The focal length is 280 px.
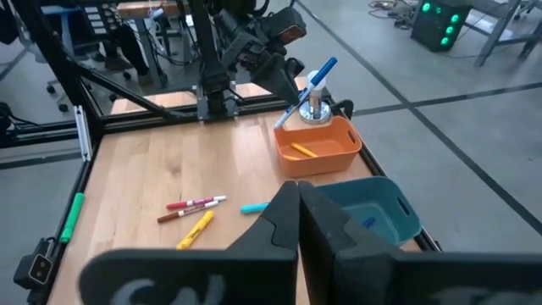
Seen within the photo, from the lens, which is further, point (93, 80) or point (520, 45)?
point (520, 45)

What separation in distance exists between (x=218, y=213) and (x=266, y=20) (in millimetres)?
405

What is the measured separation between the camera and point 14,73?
8.816 feet

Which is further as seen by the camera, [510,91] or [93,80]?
[510,91]

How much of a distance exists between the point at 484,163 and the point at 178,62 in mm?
2578

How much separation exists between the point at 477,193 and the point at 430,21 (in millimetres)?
2268

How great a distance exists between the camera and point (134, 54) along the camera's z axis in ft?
7.303

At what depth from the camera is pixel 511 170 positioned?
1764 millimetres

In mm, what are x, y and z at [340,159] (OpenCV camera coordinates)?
(176, 24, 652)

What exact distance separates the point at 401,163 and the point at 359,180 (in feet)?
4.712

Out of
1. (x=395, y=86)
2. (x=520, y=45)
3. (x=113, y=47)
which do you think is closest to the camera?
(x=113, y=47)

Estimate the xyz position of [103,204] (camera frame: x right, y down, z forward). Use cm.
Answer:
(-38.0, 12.8, 62.8)

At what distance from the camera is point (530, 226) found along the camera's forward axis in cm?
146.6

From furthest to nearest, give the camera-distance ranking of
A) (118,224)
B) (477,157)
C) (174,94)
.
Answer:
(477,157)
(174,94)
(118,224)

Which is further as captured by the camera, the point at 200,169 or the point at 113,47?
the point at 113,47

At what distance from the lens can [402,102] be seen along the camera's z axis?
2370 mm

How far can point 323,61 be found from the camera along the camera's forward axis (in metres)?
2.930

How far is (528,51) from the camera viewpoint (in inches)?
115.75

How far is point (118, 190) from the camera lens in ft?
2.162

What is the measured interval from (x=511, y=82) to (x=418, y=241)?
2983 mm

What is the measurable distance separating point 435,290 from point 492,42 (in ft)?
11.737

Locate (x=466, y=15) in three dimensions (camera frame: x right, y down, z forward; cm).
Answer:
(208.7, -140.2, 282.8)

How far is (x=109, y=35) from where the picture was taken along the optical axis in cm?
190.5
